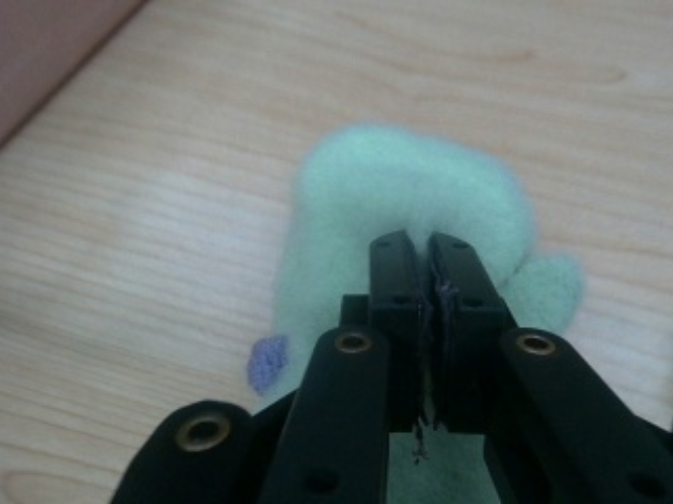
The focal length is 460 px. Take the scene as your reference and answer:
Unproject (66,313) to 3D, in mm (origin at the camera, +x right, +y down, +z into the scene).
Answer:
(-87, 20, 155)

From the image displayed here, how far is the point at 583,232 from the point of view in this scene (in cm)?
16.0

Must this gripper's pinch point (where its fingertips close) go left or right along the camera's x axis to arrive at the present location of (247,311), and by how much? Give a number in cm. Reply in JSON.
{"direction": "left", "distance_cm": 4.6}

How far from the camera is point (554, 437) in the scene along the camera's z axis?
5.1 cm

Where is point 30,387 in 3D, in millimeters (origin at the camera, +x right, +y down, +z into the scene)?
(-91, 41, 144)

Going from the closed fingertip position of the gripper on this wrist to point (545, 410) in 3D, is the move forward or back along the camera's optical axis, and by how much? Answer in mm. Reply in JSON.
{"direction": "back", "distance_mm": 57}

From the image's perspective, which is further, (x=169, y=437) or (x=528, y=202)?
(x=528, y=202)

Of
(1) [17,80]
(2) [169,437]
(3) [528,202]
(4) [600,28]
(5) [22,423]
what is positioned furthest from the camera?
(4) [600,28]

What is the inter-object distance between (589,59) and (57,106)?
240mm

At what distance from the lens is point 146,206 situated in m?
0.175

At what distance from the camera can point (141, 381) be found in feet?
0.468

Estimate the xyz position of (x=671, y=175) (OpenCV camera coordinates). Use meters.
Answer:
(0.133, -0.030, 0.170)

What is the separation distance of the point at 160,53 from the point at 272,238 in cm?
11.9

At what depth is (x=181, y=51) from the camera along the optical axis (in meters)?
0.220

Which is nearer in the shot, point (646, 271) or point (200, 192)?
point (646, 271)

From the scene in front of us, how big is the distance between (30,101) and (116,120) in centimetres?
3.4

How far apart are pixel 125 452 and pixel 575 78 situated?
0.226m

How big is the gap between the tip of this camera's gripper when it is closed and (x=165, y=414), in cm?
8.3

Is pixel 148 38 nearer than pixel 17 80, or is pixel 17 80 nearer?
pixel 17 80

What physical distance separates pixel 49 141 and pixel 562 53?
0.754ft

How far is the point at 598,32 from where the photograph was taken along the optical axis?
0.709 feet

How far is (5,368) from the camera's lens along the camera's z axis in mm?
147

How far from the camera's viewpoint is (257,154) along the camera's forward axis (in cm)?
18.5

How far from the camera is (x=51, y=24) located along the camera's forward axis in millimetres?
194

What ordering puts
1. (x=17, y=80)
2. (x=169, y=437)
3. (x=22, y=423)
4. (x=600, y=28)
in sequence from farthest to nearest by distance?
1. (x=600, y=28)
2. (x=17, y=80)
3. (x=22, y=423)
4. (x=169, y=437)

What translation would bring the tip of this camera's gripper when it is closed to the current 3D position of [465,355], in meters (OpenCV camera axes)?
(0.003, 0.010, -0.039)

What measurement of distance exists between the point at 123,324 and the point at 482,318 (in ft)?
0.403
